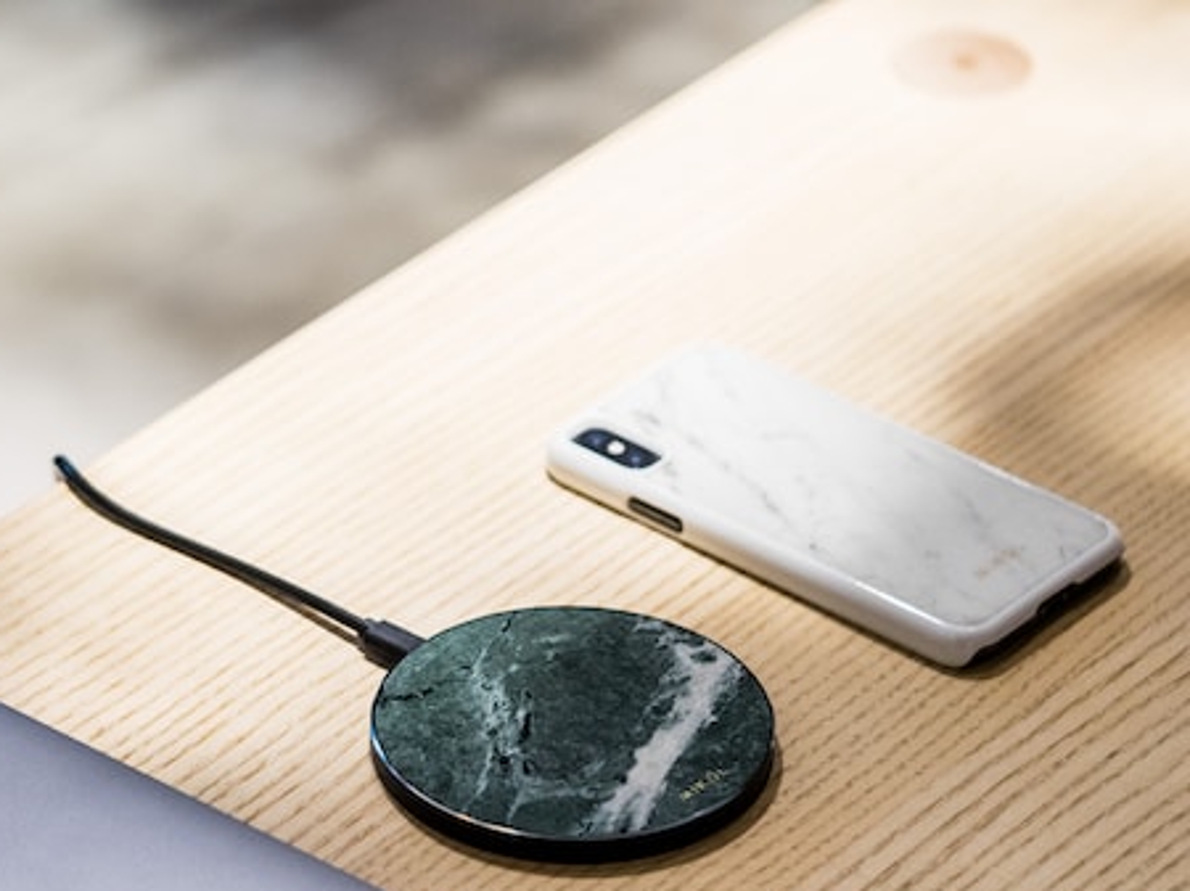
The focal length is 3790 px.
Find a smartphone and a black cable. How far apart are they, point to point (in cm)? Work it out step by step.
Smartphone: pixel (834, 501), depth ≈ 96.7 cm
Black cable: pixel (247, 572), depth ≈ 96.8 cm
Offset in the image plane ≈ 15.1 cm
Depth offset = 96.8 - 96.7 = 0.1 cm
Distance = √(offset in the image plane² + depth offset²) = √(15.1² + 0.1²) = 15.1 cm
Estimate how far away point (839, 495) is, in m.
0.969
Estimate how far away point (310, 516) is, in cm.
99.3
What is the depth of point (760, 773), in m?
0.893
